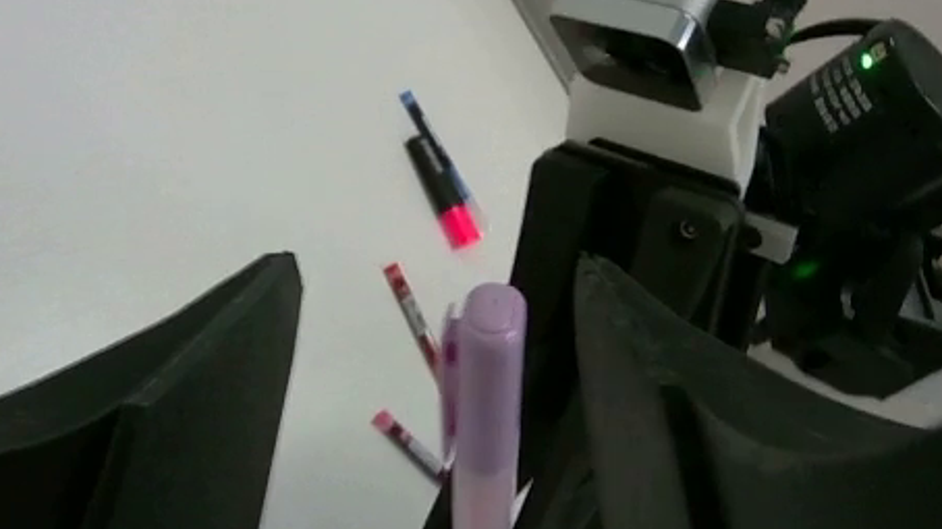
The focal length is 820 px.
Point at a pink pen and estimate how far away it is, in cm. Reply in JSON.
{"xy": [488, 335], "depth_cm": 17.4}
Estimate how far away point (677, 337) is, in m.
0.101
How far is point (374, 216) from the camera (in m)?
0.649
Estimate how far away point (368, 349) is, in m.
0.583
